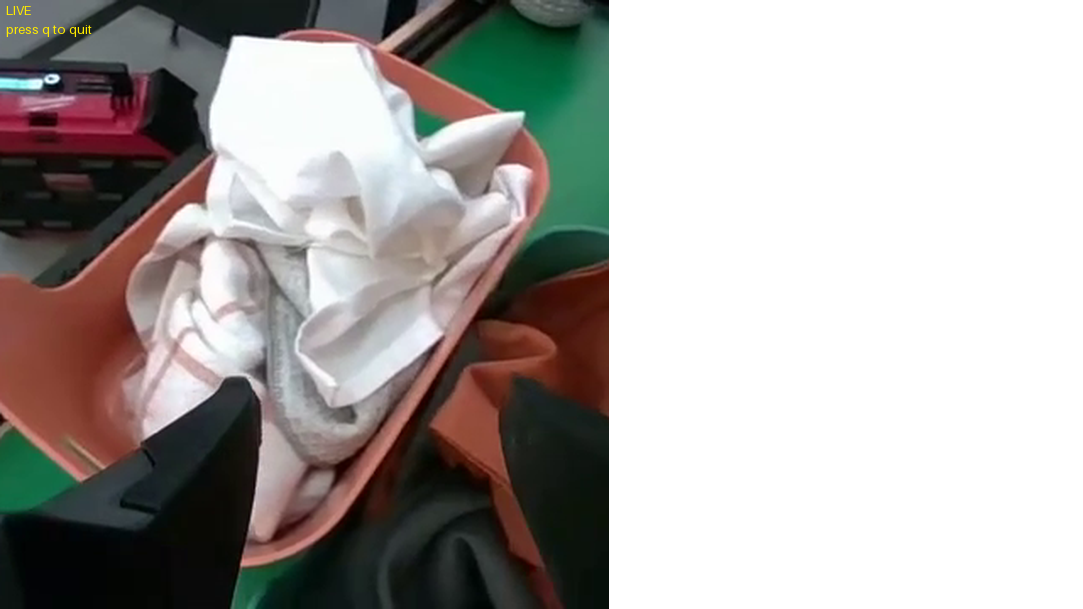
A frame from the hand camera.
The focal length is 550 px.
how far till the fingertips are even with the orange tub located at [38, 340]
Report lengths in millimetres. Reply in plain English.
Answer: 155 mm in the pointing direction.
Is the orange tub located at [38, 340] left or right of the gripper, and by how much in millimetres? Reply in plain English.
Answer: 156 mm left, more or less.
